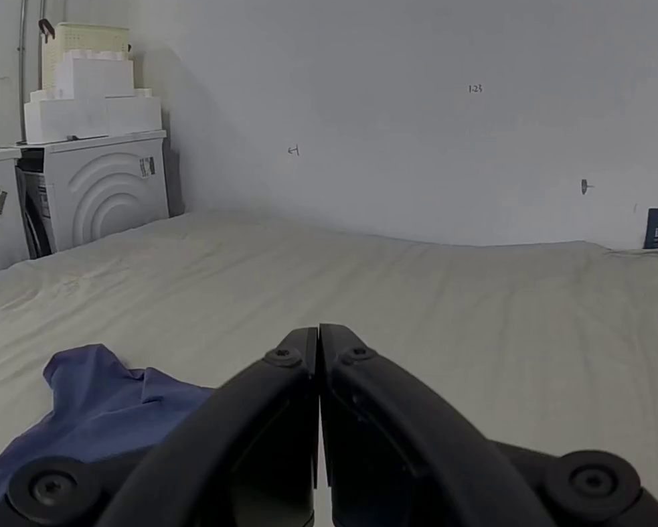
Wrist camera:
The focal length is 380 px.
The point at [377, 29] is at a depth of one hundred three centimetres.
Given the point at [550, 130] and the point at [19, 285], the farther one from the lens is the point at [550, 130].
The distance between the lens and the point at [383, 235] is one hundred twenty-eight centimetres.
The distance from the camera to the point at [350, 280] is ninety centimetres.
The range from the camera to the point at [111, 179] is one hundred twenty-seven centimetres.
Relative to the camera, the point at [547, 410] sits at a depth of forty-five centimetres.
